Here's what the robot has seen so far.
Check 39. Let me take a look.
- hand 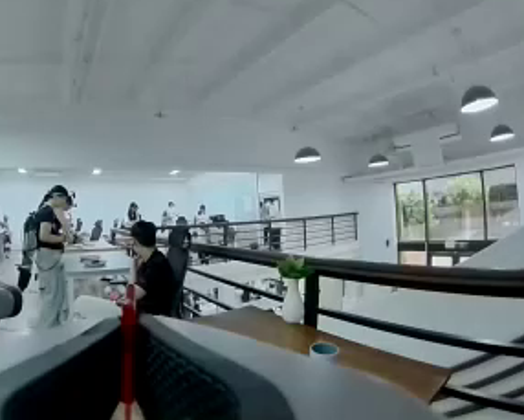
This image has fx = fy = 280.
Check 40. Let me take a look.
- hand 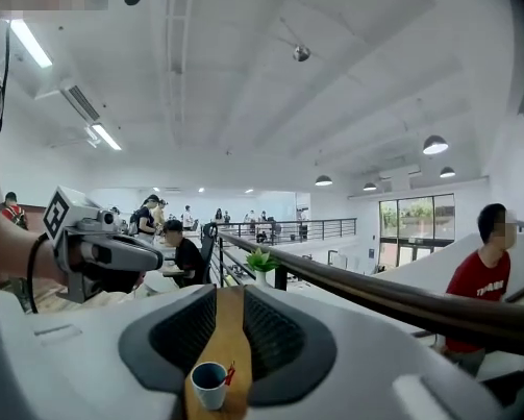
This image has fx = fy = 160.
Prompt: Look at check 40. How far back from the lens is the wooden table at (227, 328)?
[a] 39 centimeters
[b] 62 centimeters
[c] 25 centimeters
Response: [b] 62 centimeters

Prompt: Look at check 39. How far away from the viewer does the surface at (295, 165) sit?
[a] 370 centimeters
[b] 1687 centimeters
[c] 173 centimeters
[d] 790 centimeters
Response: [d] 790 centimeters

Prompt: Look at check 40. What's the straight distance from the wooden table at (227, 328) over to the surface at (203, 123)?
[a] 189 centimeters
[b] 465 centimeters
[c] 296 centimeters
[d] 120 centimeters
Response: [b] 465 centimeters

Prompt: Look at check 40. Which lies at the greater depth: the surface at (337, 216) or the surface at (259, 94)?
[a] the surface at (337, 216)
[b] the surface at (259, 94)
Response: [a] the surface at (337, 216)

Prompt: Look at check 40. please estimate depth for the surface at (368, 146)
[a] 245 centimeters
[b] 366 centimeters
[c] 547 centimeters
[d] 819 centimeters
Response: [c] 547 centimeters

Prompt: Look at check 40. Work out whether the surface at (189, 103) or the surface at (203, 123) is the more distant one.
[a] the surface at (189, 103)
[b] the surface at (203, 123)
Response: [b] the surface at (203, 123)

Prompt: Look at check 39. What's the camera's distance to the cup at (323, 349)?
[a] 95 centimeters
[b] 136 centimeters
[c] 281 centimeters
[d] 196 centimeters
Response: [a] 95 centimeters

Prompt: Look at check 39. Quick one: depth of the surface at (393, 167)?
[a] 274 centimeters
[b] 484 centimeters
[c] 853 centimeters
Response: [c] 853 centimeters

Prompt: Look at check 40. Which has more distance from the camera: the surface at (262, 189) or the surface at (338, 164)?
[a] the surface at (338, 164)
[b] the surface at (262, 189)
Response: [a] the surface at (338, 164)

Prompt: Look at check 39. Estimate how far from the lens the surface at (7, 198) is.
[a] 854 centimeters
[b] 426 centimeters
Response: [b] 426 centimeters

